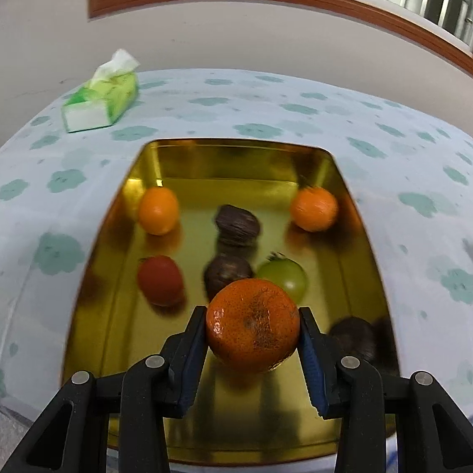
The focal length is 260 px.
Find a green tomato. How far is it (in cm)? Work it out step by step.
Location: (285, 279)
Edge pixels: (264, 262), (306, 290)
Span in the image = sqrt((306 - 264)^2 + (290 - 262)^2) = 50 px
True span: about 3.2 cm
Depth = focal length * true span / span in the image = 260 * 3.2 / 50 = 16.6 cm
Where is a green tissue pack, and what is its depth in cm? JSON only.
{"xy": [100, 98], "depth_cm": 28.5}
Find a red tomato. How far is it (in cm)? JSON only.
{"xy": [160, 278], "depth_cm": 15.4}
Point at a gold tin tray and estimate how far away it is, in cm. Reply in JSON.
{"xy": [233, 160], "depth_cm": 23.0}
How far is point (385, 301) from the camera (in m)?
0.13
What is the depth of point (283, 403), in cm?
13.6
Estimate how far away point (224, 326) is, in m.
0.10
